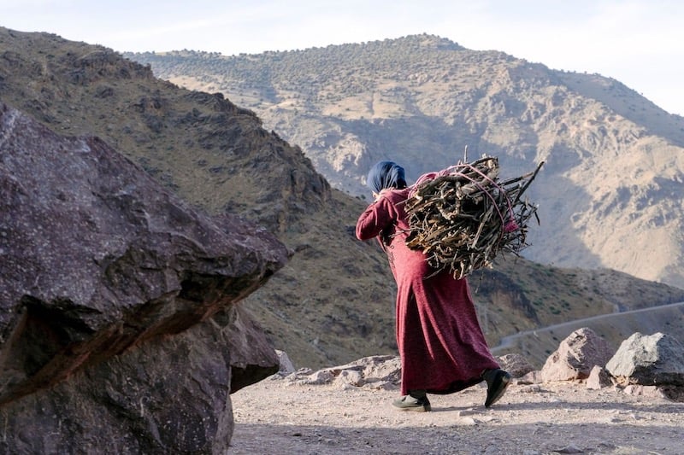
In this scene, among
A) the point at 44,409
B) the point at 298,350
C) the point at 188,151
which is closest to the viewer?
the point at 44,409

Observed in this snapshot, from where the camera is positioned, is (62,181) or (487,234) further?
(487,234)

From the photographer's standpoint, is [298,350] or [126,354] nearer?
[126,354]

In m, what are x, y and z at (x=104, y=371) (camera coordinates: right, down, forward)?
(-1.08, 0.66, 3.88)

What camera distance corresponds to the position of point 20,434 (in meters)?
3.52

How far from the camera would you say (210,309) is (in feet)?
13.8

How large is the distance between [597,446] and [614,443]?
0.55 ft

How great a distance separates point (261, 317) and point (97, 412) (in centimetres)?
2017

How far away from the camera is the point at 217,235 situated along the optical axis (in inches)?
160

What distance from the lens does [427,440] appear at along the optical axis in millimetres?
5348

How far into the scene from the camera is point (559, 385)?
8.21 m

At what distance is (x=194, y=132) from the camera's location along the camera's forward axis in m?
34.8

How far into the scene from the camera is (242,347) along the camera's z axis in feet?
15.0

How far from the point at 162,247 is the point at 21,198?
641 millimetres

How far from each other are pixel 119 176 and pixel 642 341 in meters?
5.61

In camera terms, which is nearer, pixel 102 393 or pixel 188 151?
pixel 102 393

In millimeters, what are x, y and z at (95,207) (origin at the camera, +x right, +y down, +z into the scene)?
(-1074, -89, 3713)

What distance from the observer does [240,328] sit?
15.4 ft

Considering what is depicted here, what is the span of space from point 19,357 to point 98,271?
456mm

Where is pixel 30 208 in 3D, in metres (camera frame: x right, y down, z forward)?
(-1.26, -0.08, 3.46)

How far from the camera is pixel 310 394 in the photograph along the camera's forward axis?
788 cm

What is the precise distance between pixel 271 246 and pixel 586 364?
5094 mm

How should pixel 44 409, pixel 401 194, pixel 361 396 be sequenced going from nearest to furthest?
pixel 44 409 → pixel 401 194 → pixel 361 396
